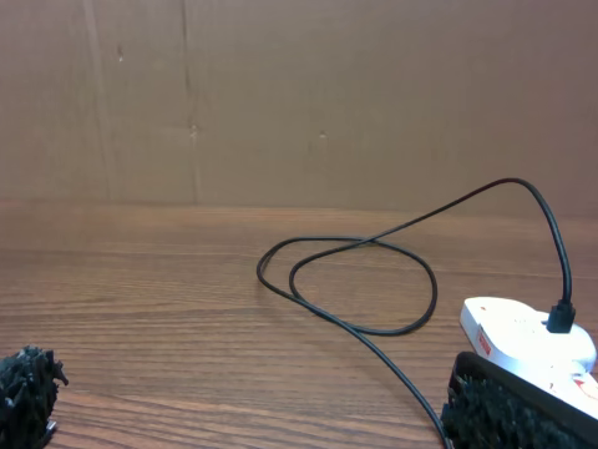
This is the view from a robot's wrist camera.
Query: Should the gripper move to the right or to the left in order to pull away from the black plug? Format: JSON
Result: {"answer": "left"}
Query: Is it true that advancing the gripper 290 mm would make its fingertips overshoot the black plug? Format: JSON
Result: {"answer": true}
